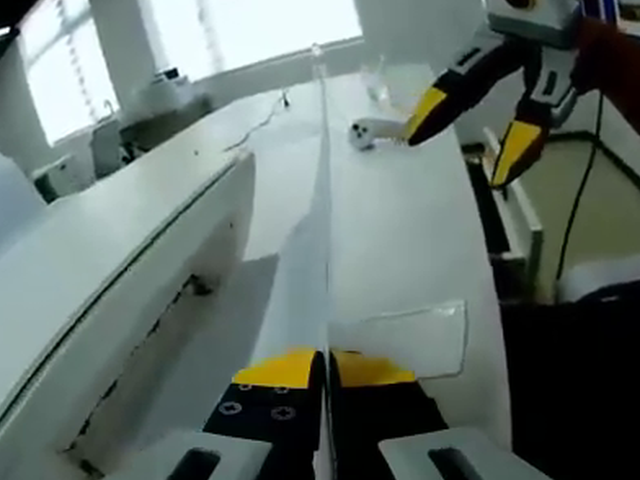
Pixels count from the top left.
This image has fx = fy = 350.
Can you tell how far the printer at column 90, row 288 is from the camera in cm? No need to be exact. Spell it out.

sixteen centimetres

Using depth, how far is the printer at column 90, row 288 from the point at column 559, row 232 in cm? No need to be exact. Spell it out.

one hundred eighty centimetres

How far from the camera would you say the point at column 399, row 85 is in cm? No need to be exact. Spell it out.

one hundred eleven centimetres

